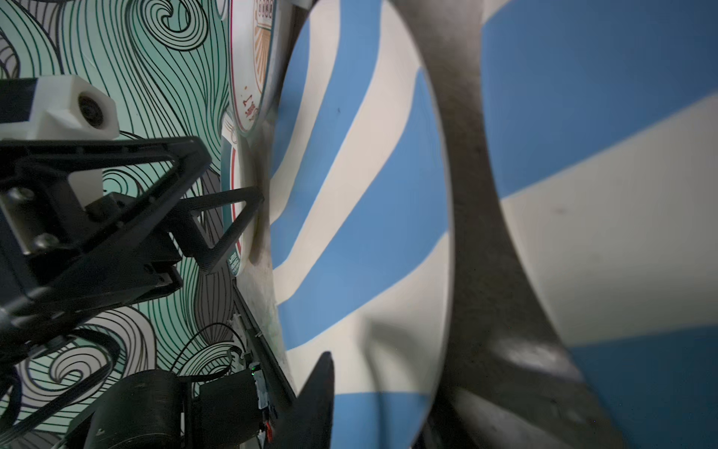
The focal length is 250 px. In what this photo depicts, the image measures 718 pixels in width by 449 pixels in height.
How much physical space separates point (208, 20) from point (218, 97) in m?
0.13

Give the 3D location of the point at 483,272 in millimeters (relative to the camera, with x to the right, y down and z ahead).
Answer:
(32, 14, 72)

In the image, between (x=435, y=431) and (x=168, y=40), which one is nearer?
(x=435, y=431)

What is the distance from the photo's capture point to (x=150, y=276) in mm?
155

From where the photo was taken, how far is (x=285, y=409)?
0.22 m

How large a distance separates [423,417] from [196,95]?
61.3cm

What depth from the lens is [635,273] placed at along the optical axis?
0.04 meters

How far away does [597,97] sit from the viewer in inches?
1.75

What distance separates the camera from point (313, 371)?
0.267 ft

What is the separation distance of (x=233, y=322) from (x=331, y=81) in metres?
0.55

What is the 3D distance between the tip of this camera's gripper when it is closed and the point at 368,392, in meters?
0.01

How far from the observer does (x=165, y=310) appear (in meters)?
0.48

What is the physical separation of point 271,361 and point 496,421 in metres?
0.27

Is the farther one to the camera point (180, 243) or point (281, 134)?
point (180, 243)

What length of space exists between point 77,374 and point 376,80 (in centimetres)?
65.6

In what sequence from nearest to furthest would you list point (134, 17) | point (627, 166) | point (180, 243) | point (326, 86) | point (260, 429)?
point (627, 166) → point (326, 86) → point (180, 243) → point (260, 429) → point (134, 17)

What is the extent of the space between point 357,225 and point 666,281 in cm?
8.0

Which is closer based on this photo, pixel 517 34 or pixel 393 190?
pixel 517 34

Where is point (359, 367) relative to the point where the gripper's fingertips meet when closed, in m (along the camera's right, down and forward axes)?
(-0.003, 0.007, 0.012)

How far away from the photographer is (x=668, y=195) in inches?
1.60

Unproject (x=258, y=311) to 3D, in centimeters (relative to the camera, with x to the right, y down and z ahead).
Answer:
(-14.9, 11.4, 33.9)

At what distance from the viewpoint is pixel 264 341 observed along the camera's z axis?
0.31m

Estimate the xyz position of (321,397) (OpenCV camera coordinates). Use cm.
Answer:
(-1.4, 4.6, 7.0)

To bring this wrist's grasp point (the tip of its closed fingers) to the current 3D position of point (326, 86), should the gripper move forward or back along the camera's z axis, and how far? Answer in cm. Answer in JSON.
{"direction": "forward", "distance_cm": 2.1}

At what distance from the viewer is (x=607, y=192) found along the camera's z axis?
1.78 inches

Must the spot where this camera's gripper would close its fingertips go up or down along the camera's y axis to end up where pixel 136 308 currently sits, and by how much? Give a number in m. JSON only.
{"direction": "down", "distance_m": 0.098}

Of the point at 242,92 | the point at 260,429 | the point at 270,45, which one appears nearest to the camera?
the point at 270,45
